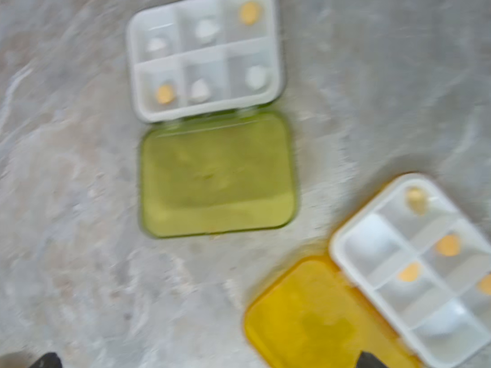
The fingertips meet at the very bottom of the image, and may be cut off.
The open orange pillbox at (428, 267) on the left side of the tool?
No
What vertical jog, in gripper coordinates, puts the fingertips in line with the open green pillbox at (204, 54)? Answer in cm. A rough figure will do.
For the arm to point straight at the open green pillbox at (204, 54), its up/down shift in the gripper's frame is 8 centimeters up.
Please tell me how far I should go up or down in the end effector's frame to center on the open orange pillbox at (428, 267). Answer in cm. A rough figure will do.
For the arm to point straight at the open orange pillbox at (428, 267), its up/down shift in the tool frame is 3 centimeters down.
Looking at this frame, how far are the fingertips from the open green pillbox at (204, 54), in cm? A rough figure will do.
The separation between the fingertips and the open green pillbox at (204, 54) measures 17 centimeters.
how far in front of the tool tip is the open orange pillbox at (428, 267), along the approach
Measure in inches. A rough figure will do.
The approach depth from the fingertips to the open orange pillbox at (428, 267) is about 3 inches.
